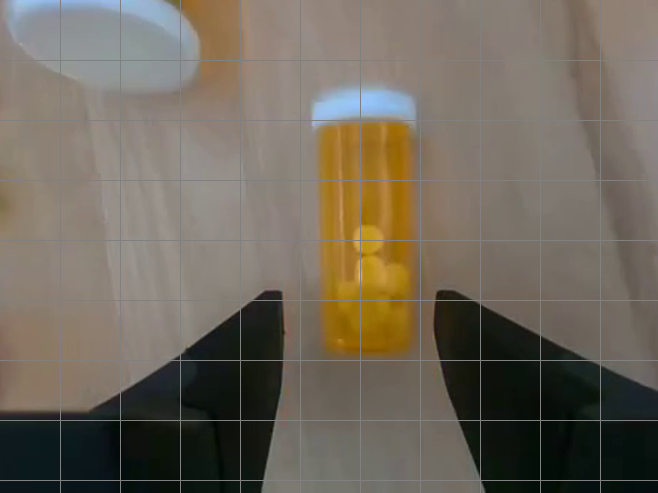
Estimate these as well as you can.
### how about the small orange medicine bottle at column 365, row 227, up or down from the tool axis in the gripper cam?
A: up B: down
A

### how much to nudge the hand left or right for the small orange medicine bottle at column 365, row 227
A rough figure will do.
right: 1 millimetre

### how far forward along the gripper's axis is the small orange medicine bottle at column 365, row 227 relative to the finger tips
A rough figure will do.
9 millimetres

